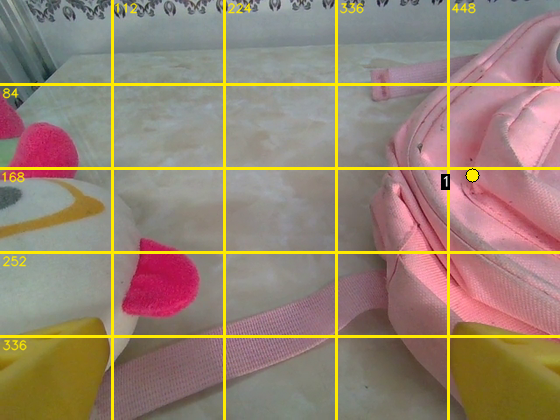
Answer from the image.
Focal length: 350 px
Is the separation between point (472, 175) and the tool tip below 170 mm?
Yes.
